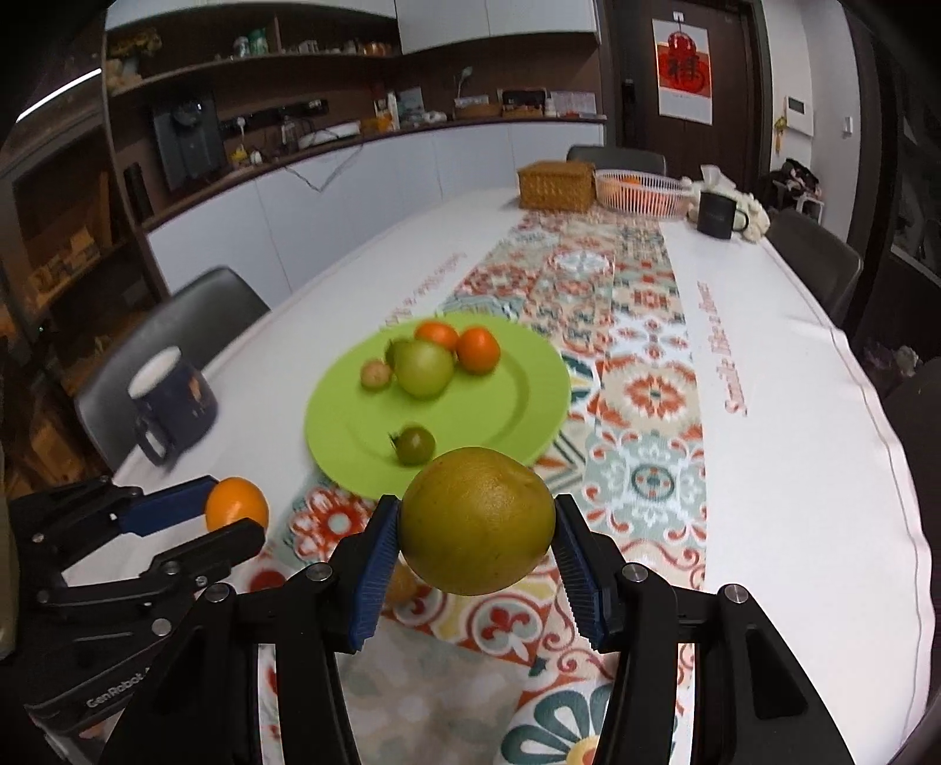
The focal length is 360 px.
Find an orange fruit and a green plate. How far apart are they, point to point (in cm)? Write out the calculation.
Orange fruit: pixel (233, 500), depth ≈ 12.6 cm
Green plate: pixel (511, 410), depth ≈ 28.1 cm
Difference across the image ≈ 13.6 cm
Depth difference = 28.1 − 12.6 = 15.5 cm
Distance = √(difference across the image² + depth difference²) = √(13.6² + 15.5²) = 20.6 cm
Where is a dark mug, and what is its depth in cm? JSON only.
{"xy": [717, 208], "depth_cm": 54.2}
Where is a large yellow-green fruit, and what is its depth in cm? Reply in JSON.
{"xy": [478, 516], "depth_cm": 9.7}
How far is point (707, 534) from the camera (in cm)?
19.0
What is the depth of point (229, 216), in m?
0.750
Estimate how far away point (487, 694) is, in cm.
14.4
